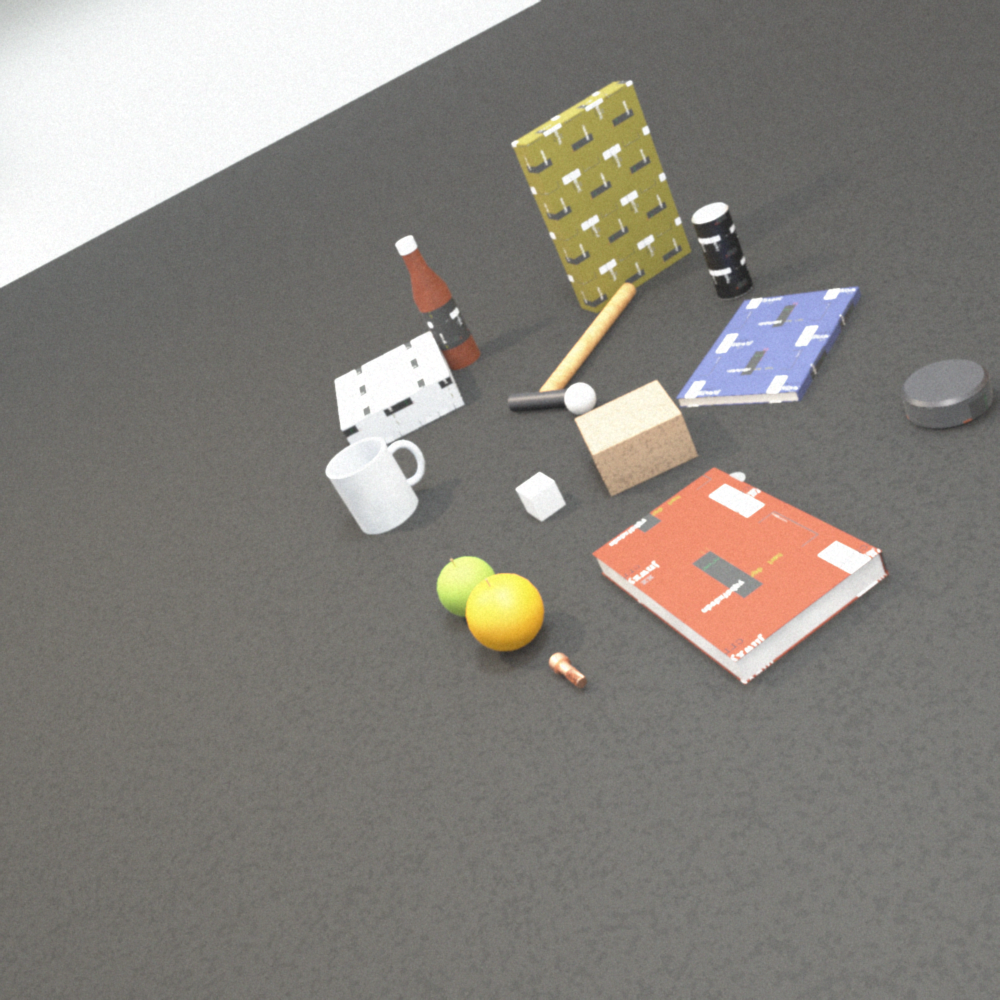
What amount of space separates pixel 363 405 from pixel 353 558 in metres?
0.35

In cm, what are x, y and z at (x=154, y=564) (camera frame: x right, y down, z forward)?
(-55.6, 10.4, 158.1)

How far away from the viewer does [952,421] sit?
100.1 cm

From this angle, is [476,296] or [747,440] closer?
[747,440]

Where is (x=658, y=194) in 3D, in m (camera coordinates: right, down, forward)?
(0.258, -0.498, 1.600)

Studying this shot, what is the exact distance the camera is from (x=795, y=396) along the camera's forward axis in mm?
1168

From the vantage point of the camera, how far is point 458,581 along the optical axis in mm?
1067

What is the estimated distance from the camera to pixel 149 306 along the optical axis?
320.8 centimetres

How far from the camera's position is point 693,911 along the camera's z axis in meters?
0.71

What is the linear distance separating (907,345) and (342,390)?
2.977 feet

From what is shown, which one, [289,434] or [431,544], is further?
[289,434]

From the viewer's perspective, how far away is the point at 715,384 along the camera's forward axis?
4.107ft

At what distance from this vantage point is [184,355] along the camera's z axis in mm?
2531

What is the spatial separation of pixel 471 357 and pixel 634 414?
56.1 centimetres

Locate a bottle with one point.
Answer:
[439,309]

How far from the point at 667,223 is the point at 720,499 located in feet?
2.46

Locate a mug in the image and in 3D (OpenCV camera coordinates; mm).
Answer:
(375, 483), at (-166, -22, 1308)

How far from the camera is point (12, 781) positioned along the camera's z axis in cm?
124.0

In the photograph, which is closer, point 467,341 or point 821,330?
point 821,330
